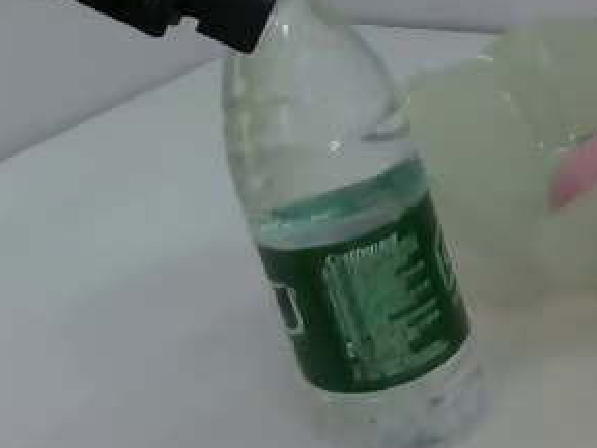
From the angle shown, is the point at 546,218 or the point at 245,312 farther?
the point at 245,312

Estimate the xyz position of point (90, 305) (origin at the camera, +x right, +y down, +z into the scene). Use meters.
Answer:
(-0.102, 0.041, 0.614)

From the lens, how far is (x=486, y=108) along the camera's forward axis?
586 millimetres

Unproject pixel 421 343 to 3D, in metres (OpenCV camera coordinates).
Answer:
(0.039, 0.037, 0.404)

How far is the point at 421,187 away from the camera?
1.324ft

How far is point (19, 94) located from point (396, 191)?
579 millimetres

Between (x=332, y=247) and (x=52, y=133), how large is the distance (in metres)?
0.58

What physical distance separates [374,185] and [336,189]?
0.039 ft

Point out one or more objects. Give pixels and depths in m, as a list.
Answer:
- bottle (357, 241): 0.388 m

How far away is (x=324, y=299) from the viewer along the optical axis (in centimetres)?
39.7

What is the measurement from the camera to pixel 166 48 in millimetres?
966

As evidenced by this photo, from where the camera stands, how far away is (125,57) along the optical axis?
94.9cm

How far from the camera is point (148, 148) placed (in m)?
0.83

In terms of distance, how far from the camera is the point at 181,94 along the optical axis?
3.015 ft

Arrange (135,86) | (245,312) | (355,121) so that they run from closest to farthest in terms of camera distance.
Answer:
(355,121), (245,312), (135,86)

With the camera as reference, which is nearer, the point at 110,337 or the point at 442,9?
the point at 110,337

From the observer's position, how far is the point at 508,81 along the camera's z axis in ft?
1.95

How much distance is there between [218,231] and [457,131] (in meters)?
0.14
